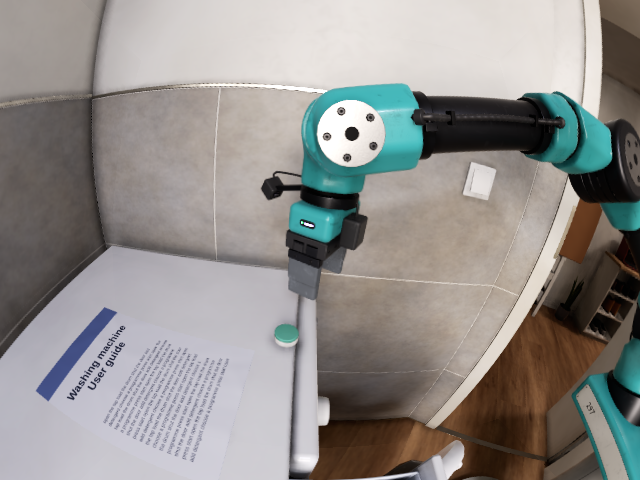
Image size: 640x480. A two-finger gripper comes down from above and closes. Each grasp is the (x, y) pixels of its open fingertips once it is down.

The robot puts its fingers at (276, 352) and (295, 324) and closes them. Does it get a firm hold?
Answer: Yes

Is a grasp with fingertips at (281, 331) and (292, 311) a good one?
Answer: No

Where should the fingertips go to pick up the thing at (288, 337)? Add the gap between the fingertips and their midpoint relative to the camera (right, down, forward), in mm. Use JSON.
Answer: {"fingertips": [[267, 336], [305, 339]], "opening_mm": 59, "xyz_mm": [-53, 153, 390]}

